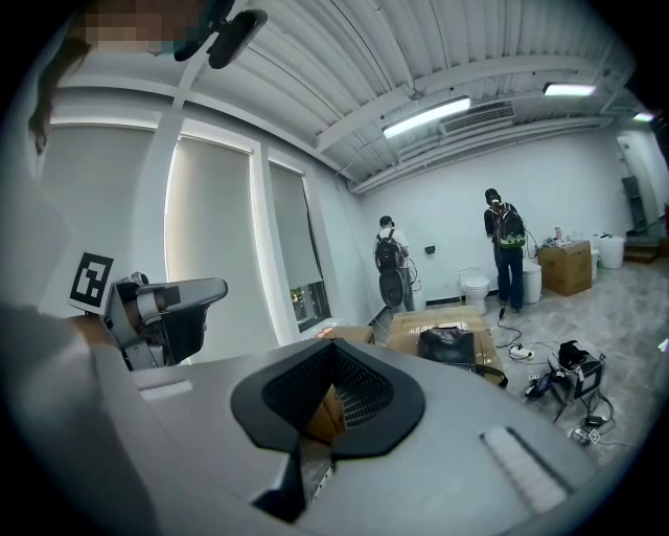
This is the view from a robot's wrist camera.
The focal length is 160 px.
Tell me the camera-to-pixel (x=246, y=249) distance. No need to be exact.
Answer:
approximately 1.3 m
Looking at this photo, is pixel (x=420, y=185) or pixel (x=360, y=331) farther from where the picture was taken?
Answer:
pixel (x=420, y=185)
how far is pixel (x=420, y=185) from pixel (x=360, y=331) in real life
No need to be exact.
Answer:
approximately 2.6 m
